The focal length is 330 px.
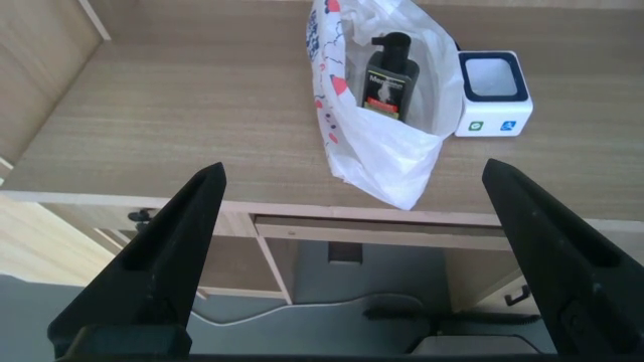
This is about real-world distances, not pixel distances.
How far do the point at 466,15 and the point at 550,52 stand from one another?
16.2 cm

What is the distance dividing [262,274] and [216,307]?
19.3 cm

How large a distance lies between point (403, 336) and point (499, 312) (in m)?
0.264

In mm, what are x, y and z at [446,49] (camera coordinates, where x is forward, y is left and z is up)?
(435, -167, 182)

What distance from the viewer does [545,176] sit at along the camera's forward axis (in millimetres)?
428

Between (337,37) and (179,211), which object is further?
(337,37)

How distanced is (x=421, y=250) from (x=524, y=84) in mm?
730

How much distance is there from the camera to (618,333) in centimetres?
6.8

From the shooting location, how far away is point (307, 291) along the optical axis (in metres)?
1.013

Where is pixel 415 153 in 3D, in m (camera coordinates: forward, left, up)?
(0.322, -0.093, 0.035)

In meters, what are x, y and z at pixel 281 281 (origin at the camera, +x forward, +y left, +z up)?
(0.789, 0.086, -0.214)

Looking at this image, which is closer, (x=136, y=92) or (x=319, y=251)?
(x=136, y=92)

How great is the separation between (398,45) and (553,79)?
0.328 meters

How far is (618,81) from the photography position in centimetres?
52.3

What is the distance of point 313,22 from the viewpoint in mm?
459

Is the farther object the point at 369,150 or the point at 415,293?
the point at 415,293

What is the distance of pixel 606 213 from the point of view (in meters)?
0.400

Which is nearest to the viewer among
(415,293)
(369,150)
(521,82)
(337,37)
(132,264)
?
(132,264)

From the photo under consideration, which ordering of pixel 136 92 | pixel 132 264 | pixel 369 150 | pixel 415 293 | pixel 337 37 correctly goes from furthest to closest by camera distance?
pixel 415 293, pixel 136 92, pixel 337 37, pixel 369 150, pixel 132 264

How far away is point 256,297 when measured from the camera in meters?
1.005

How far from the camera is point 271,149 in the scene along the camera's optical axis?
448 millimetres

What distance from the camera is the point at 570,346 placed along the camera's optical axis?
8.2 centimetres
